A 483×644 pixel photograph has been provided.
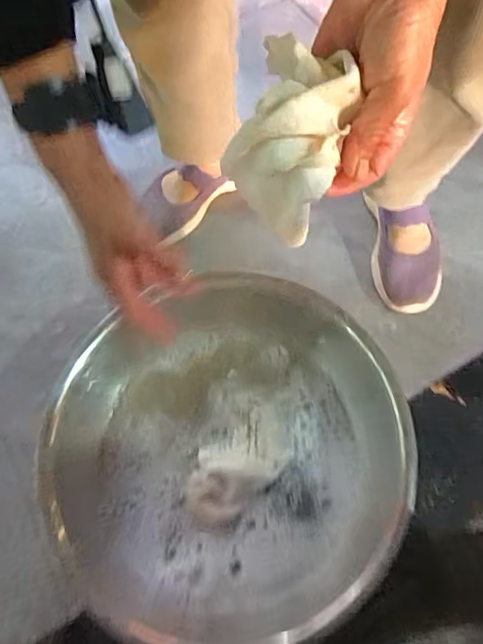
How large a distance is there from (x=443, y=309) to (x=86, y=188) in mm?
535

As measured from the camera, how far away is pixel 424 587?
22.50 inches

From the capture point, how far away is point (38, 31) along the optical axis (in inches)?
12.99

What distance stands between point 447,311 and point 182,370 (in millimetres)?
378

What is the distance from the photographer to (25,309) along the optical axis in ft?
2.467

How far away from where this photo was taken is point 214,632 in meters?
0.546

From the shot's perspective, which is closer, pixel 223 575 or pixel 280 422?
pixel 223 575

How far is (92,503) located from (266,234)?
0.431m

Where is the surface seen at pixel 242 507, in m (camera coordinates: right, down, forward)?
(0.002, 0.209, 0.598)

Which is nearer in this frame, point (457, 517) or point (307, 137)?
point (307, 137)

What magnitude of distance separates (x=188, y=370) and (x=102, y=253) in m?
0.316

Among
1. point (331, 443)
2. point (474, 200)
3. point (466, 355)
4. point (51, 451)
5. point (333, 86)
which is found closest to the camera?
point (333, 86)

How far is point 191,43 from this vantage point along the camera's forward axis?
19.03 inches

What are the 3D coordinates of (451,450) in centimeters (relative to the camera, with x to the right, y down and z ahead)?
(26.3, 16.0, 64.4)

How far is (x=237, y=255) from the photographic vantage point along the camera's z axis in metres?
0.771

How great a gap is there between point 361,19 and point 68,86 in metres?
0.205

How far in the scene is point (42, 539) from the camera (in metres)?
0.628

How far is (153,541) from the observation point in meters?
0.587

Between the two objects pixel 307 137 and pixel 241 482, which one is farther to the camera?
pixel 241 482

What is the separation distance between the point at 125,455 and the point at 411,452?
1.081 ft

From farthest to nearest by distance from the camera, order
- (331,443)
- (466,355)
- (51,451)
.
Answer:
(466,355), (331,443), (51,451)

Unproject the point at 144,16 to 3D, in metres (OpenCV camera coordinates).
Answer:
(-0.090, -0.284, 0.447)

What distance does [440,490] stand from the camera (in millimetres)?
625
